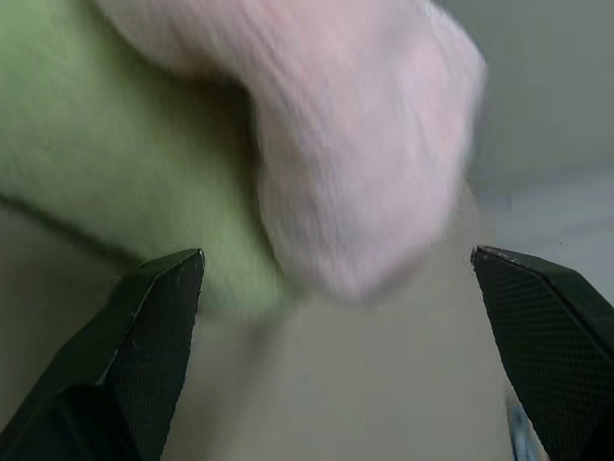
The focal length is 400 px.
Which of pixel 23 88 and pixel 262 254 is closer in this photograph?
pixel 23 88

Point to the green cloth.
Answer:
[88, 156]

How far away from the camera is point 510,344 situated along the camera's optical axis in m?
0.087

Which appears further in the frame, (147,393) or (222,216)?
(222,216)

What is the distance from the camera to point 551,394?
0.239 ft

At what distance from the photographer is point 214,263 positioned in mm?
102

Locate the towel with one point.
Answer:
(362, 136)

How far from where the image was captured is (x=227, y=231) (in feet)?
0.321

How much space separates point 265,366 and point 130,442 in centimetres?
11.1

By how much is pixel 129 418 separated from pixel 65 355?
1.4 cm

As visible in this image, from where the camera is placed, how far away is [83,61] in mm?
72

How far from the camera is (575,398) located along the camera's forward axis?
0.067 meters

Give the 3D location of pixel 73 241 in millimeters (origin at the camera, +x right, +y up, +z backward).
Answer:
(-55, -3, -92)

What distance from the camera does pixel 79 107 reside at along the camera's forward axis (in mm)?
76

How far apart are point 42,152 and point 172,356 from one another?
5.0 centimetres

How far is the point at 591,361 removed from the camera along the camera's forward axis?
0.063 metres

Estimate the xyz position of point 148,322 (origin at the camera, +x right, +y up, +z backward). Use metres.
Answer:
(-0.028, -0.016, -0.069)

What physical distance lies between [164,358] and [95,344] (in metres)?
0.017
